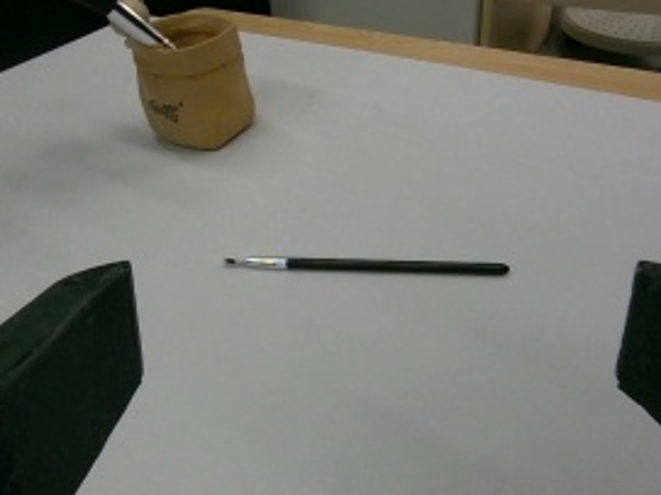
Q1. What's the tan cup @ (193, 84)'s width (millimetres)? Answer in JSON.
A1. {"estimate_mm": 75}

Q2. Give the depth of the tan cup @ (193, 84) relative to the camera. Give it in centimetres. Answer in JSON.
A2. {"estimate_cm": 35.8}

